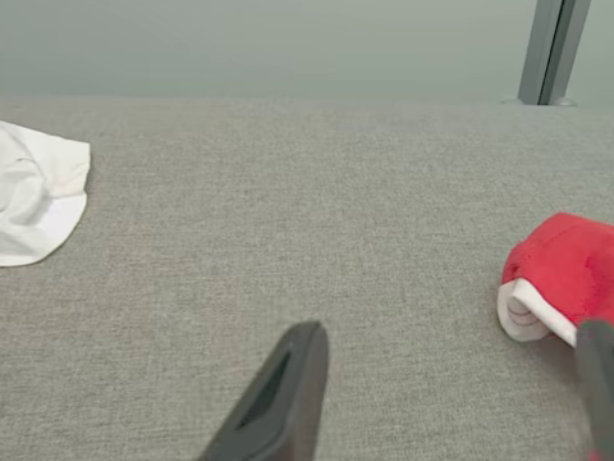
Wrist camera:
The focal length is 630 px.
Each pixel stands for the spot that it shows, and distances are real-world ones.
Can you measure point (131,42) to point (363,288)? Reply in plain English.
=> As the crow flies, point (131,42) to point (363,288) is 48.8 cm.
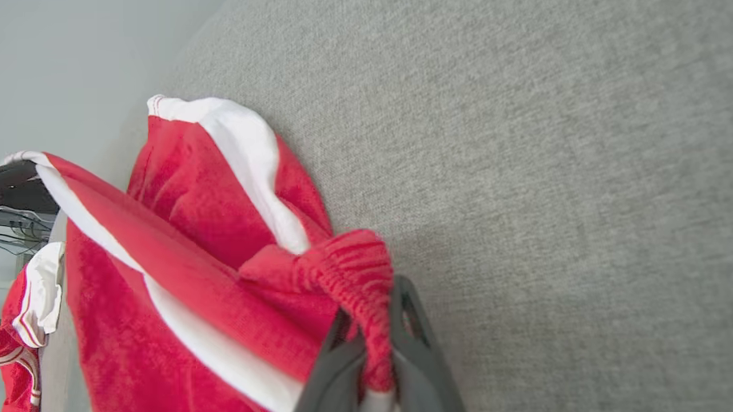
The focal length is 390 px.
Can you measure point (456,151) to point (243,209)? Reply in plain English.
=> As the crow flies, point (456,151) to point (243,209) is 9.5 cm.
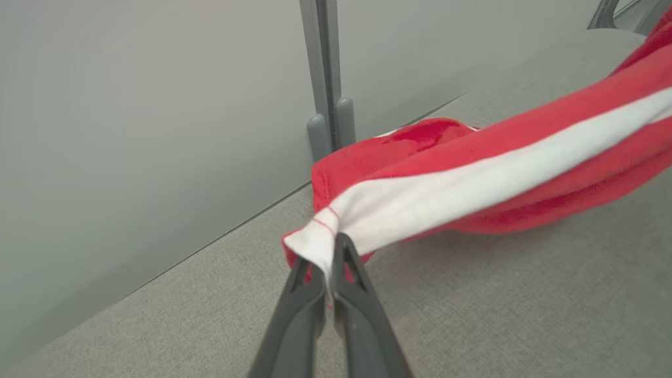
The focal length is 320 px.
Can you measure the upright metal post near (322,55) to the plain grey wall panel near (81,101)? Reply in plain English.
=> As the crow flies, the upright metal post near (322,55) to the plain grey wall panel near (81,101) is 33.3 cm.
